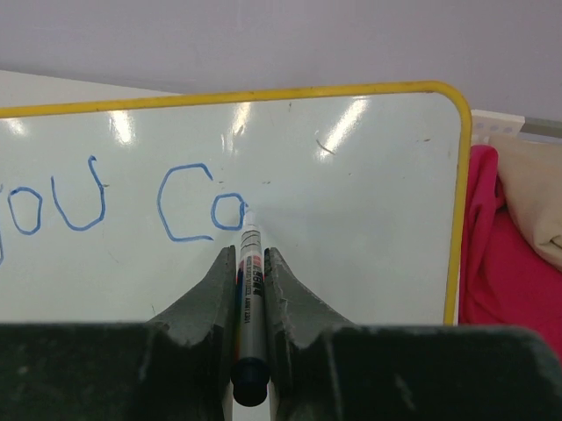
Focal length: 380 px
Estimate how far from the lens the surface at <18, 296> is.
The camera is 24.5 centimetres from the surface at <18, 296>.
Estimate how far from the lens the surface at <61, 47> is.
The camera is 60.6 centimetres from the surface at <61, 47>.
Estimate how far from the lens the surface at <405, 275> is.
The camera is 24.0 centimetres from the surface at <405, 275>.
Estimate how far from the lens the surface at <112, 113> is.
The camera is 21.5 centimetres from the surface at <112, 113>.
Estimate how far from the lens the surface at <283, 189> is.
The camera is 22.6 centimetres from the surface at <283, 189>.
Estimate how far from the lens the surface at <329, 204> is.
The camera is 22.9 centimetres from the surface at <329, 204>.
